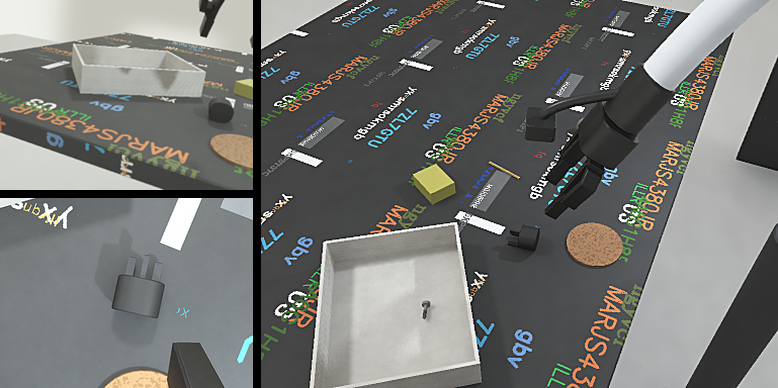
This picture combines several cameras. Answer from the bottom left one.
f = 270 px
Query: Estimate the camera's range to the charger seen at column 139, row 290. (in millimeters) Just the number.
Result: 194
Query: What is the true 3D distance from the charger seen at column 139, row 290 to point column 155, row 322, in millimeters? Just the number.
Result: 44
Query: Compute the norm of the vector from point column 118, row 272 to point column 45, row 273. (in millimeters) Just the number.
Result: 64
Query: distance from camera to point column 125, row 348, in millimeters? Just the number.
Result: 225
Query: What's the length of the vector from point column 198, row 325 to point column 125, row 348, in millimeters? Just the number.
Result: 64
